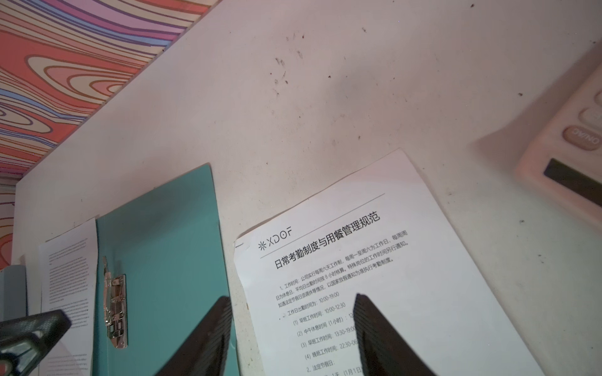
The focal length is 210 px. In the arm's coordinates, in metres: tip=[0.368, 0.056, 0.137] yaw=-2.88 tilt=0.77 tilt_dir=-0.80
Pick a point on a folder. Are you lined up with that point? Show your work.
Folder: at (160, 239)
Going straight down, the gripper lands at: (340, 265)
Error right in the picture ≈ -0.265 m
Error up in the picture ≈ 0.020 m
Picture right, in the arm's axes = (cos(yaw), sin(yaw)) = (cos(-2.88), sin(-2.88)) = (-0.966, -0.259)
Picture up, in the arm's axes = (-sin(yaw), cos(yaw)) = (0.259, -0.966)
Move = error right × picture right + error up × picture up = -0.265 × (-0.966, -0.259) + 0.020 × (0.259, -0.966) = (0.261, 0.049) m
Target = tip + move = (0.368, 0.056) + (0.261, 0.049) = (0.629, 0.105) m
Length of the move = √(0.261² + 0.049²) = 0.266 m
Lined up (within 0.02 m)? 0.266 ≥ 0.02, so no
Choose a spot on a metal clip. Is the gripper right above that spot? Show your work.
Metal clip: at (113, 295)
Going straight down, the gripper lands at: (340, 265)
Error right in the picture ≈ -0.364 m
Error up in the picture ≈ -0.064 m
Picture right, in the arm's axes = (cos(yaw), sin(yaw)) = (cos(-2.88), sin(-2.88)) = (-0.966, -0.259)
Picture up, in the arm's axes = (-sin(yaw), cos(yaw)) = (0.259, -0.966)
Move = error right × picture right + error up × picture up = -0.364 × (-0.966, -0.259) + (-0.064) × (0.259, -0.966) = (0.335, 0.156) m
Target = tip + move = (0.368, 0.056) + (0.335, 0.156) = (0.703, 0.212) m
Length of the move = √(0.335² + 0.156²) = 0.370 m
Lined up (within 0.02 m)? 0.370 ≥ 0.02, so no
